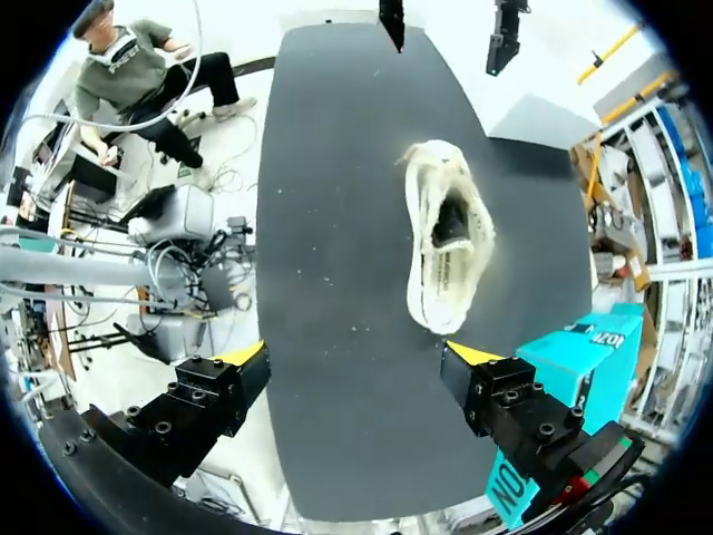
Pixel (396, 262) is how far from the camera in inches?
12.6 inches
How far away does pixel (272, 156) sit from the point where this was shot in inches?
12.8 inches
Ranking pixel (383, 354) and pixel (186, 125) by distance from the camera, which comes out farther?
pixel (186, 125)
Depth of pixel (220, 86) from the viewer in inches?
32.4 inches
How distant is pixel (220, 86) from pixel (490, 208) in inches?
54.6 inches
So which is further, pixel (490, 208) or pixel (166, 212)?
pixel (166, 212)
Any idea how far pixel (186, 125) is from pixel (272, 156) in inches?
56.9 inches
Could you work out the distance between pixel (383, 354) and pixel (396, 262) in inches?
5.1 inches
